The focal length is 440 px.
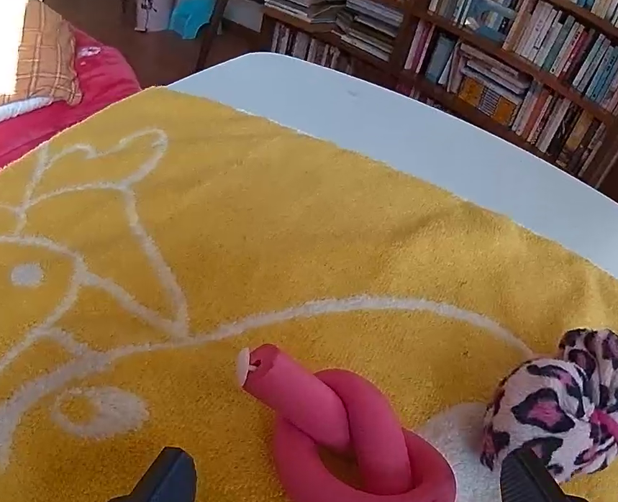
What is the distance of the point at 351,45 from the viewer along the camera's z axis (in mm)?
1638

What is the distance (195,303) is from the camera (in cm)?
17.2

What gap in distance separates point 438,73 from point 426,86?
67 mm

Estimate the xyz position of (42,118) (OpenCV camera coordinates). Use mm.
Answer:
(-556, -301, 781)

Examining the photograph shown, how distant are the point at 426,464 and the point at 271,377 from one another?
0.176 feet

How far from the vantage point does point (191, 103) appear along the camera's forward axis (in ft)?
1.004

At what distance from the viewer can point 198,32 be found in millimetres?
2354

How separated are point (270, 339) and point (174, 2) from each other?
9.402 ft

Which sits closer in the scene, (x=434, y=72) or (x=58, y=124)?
(x=58, y=124)

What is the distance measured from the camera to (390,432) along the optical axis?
0.121 metres

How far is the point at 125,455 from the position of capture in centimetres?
12.0

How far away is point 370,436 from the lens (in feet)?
0.394

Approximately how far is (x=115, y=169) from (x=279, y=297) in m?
0.129

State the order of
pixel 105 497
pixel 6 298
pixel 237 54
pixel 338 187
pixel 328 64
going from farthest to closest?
pixel 237 54 > pixel 328 64 > pixel 338 187 > pixel 6 298 > pixel 105 497

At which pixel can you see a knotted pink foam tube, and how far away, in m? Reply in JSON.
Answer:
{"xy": [359, 462], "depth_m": 0.119}

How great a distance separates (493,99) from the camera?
4.366ft

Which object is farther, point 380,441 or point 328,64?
point 328,64

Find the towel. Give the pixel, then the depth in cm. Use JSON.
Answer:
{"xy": [125, 286], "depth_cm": 17.2}

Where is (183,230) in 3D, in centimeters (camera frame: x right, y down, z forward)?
(-5.9, -1.1, 20.3)
